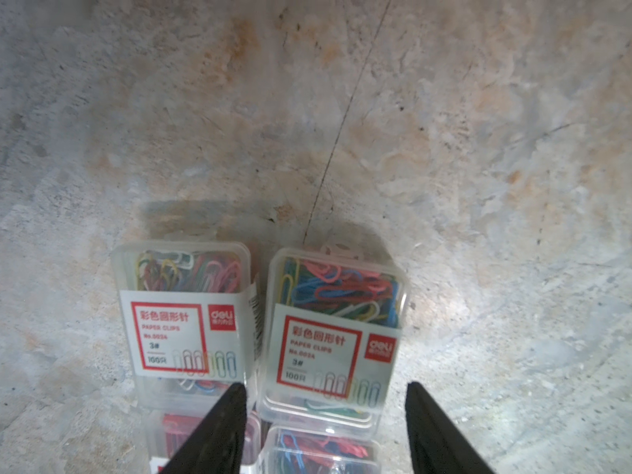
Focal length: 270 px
### Compute the depth of the table near (x=483, y=164) in camera coordinates.
1. 107 millimeters
2. 54 millimeters
1

### Does the spot at (x=430, y=437) sit beyond the 38 millimeters mark from the camera?
1. No
2. Yes
2

### In terms of distance to the camera, which is greater: the spot at (x=34, y=384) or the spot at (x=292, y=90)?
1. the spot at (x=292, y=90)
2. the spot at (x=34, y=384)
2

### The spot at (x=319, y=395) is how far from the camera?
1. 68 millimeters
2. 105 millimeters
2

